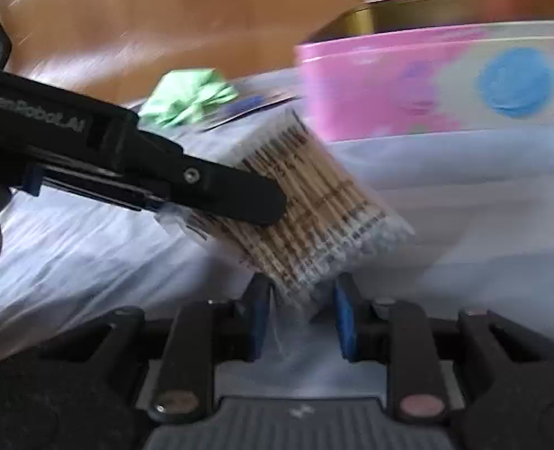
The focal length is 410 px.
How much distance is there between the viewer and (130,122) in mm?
114

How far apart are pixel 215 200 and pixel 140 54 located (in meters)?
0.658

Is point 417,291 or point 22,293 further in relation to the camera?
point 22,293

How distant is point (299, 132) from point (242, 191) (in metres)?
0.046

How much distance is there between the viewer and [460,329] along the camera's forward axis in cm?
8.5

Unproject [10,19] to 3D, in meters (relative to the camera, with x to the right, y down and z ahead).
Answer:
(-0.598, -0.431, 0.700)

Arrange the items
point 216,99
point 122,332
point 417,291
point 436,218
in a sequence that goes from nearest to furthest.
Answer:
point 122,332 → point 417,291 → point 436,218 → point 216,99

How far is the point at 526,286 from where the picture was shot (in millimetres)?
147

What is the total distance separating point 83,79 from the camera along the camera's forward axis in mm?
728

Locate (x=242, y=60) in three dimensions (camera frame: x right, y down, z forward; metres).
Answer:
(-0.057, -0.263, 0.636)

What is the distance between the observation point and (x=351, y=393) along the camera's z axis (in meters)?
0.138

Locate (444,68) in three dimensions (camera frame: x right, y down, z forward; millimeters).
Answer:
(106, -98, 236)

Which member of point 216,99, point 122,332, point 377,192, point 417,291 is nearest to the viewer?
point 122,332

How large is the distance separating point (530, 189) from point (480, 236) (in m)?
0.046

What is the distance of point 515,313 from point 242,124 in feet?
0.966

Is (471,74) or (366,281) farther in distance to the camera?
(471,74)

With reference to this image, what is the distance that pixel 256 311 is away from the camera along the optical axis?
4.06 inches

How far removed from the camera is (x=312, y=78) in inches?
10.80

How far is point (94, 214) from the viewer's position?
302mm

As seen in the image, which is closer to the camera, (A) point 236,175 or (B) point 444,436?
(B) point 444,436

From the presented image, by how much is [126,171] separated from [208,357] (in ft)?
0.231

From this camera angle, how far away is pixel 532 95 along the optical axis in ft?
0.734

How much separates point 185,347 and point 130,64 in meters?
0.733
